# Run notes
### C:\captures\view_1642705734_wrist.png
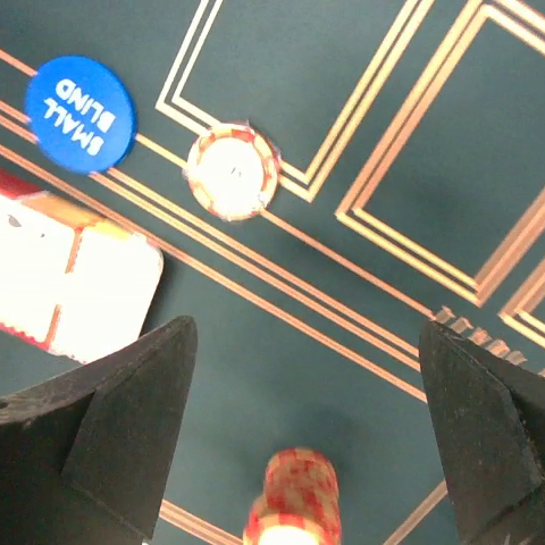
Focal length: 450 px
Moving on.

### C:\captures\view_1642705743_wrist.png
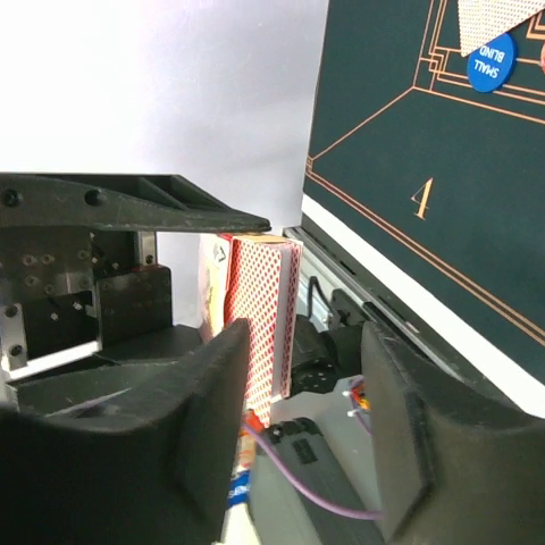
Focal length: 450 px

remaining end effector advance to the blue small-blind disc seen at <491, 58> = 0.294 m.
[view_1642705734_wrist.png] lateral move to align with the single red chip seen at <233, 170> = 0.033 m to the left.
